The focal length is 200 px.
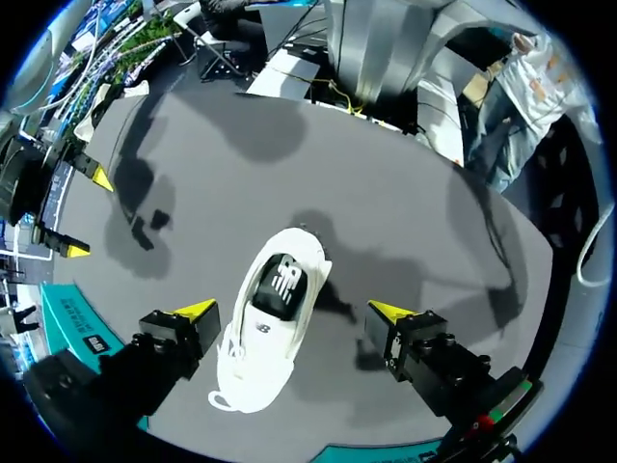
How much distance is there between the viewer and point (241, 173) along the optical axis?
31.5 cm

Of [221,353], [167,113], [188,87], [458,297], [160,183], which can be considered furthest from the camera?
[188,87]

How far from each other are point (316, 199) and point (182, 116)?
1.161ft

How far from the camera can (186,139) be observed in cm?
33.2

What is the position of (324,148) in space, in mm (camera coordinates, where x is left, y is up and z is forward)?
(-37, 136, 316)

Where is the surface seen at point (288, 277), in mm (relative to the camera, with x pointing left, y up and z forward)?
(16, -58, 251)

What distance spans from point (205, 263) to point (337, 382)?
0.287m

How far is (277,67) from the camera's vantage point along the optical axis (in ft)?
1.985

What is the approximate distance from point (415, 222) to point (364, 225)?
0.088 m

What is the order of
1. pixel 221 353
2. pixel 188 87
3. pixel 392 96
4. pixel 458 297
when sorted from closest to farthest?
1. pixel 221 353
2. pixel 458 297
3. pixel 392 96
4. pixel 188 87

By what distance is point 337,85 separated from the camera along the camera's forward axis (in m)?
0.601

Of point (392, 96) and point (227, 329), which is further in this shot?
point (392, 96)

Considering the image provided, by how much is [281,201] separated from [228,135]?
0.168m

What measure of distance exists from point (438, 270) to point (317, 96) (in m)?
0.676

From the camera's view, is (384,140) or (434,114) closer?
(384,140)

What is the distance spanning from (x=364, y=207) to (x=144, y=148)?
1.592ft

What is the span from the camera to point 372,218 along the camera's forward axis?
0.296 m

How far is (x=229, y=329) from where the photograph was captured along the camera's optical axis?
0.270 meters

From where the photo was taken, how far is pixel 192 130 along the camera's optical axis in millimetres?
334

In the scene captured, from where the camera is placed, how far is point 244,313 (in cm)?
19.4

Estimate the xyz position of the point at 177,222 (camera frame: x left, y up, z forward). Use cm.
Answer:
(21.4, 1.5, 30.7)

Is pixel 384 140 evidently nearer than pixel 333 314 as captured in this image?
No

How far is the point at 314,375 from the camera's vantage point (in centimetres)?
26.3
